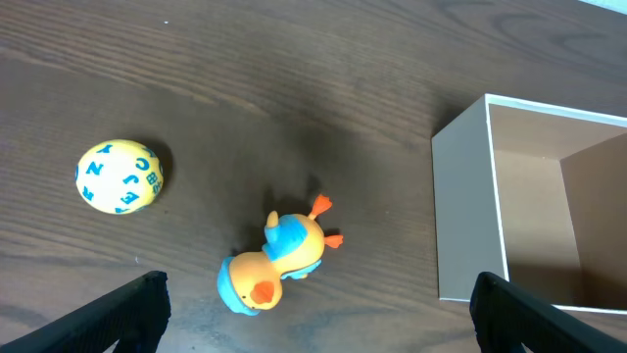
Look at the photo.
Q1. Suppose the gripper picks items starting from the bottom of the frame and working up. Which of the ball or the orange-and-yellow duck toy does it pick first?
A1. the orange-and-yellow duck toy

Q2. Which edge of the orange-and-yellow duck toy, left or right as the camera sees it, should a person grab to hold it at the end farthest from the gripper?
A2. left

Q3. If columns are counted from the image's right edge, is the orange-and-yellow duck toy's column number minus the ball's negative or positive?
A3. negative

